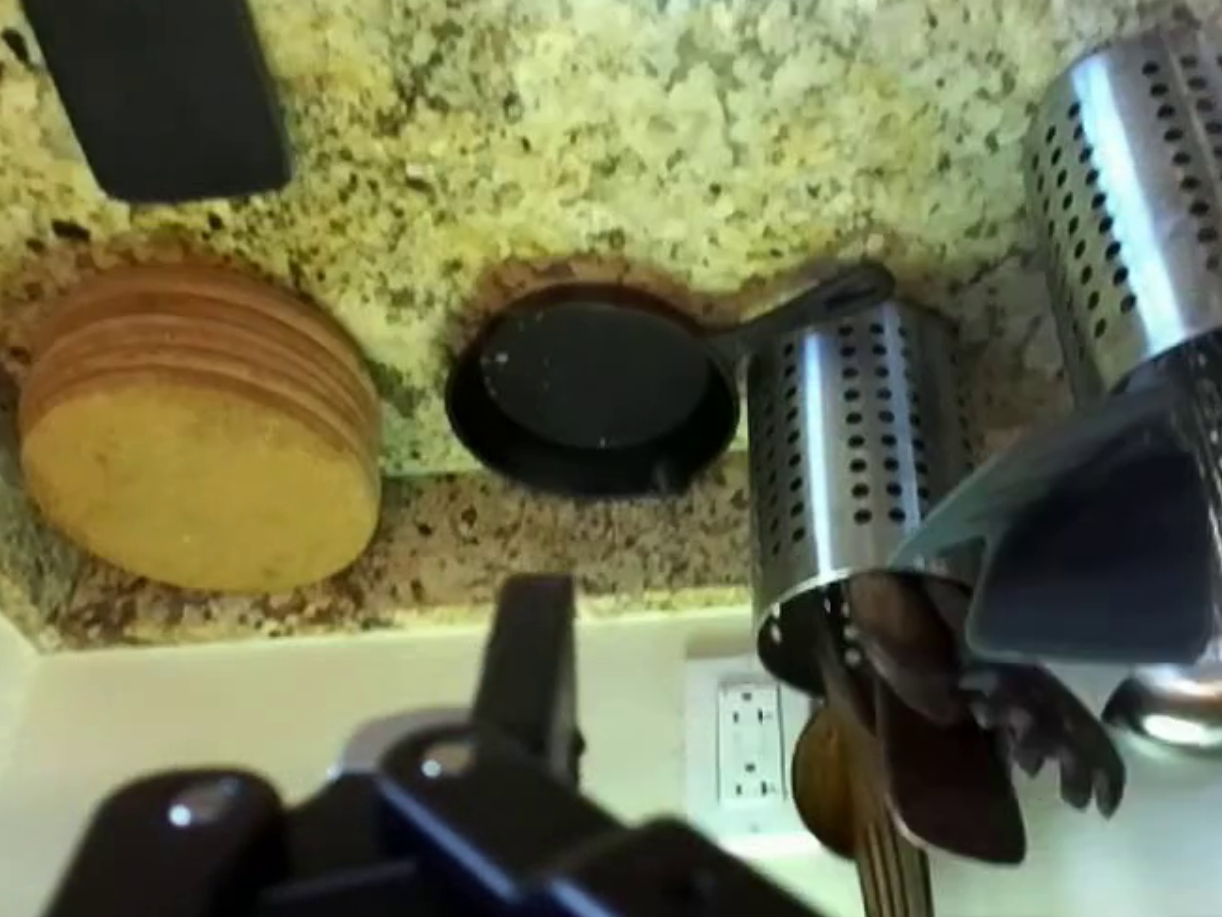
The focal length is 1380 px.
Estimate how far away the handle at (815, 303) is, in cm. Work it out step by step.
Real size ~ 9.9 cm
Edge pixels: (709, 345), (890, 274)
Apparent size = sqrt((890 - 709)**2 + (345 - 274)**2) = 194 px
Depth = focal length * real size / apparent size = 1380 * 9.9 / 194 = 70.4 cm
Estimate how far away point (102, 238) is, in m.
0.69
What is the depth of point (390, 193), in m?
0.67
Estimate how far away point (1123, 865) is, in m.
0.65
